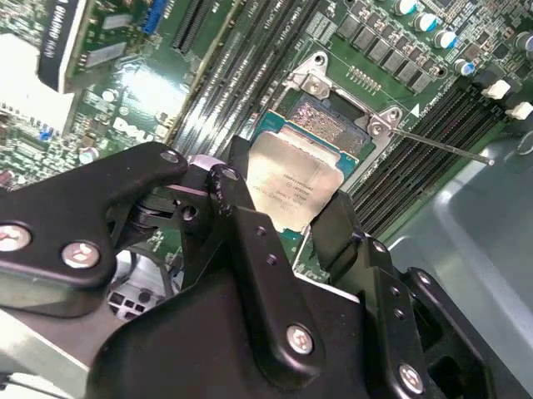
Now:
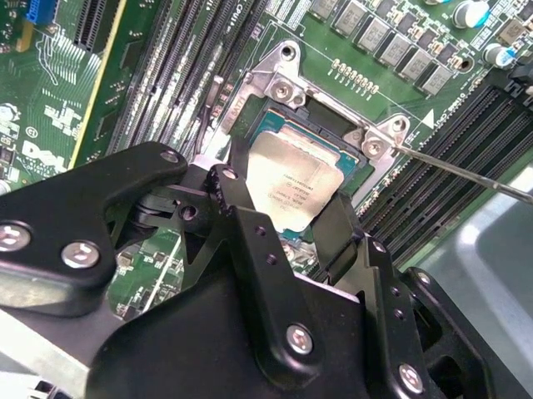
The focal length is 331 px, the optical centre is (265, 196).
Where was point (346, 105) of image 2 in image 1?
[357, 98]
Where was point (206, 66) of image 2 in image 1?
[261, 67]
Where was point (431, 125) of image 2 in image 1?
[417, 115]
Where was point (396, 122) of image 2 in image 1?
[392, 112]
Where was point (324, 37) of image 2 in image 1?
[345, 50]
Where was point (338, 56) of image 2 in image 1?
[354, 63]
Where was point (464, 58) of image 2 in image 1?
[440, 68]
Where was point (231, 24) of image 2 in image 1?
[280, 38]
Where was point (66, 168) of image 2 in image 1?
[145, 139]
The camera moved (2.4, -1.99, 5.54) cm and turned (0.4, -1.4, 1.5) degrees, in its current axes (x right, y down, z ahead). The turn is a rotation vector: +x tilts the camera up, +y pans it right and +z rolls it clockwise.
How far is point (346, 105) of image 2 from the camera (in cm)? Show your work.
In image 1: (357, 98)
Lens distortion: small
Without the rotation = (357, 98) rotated by (-0.4, 1.4, -1.5) degrees = (363, 97)
Shift in x = 363 − 346 = 17 px
Pixels from centre = 363 − 265 = 98 px
Depth = (focal length × move right − pixels from centre × move ahead) / shift = (331 × 2.4 − 98 × 5.54) / 17 = (794.4 − 542.92) / 17 = 251.48 / 17 = 14.8 cm
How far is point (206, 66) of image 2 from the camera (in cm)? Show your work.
In image 1: (261, 67)
Lens distortion: small
Without the rotation = (261, 67) rotated by (-0.4, 1.4, -1.5) degrees = (266, 70)
Shift in x = 266 − 206 = 60 px
Pixels from centre = 266 − 265 = 1 px
Depth = (focal length × move right − pixels from centre × move ahead) / shift = (331 × 2.4 − 1 × 5.54) / 60 = (794.4 − 5.54) / 60 = 788.86 / 60 = 13.1 cm
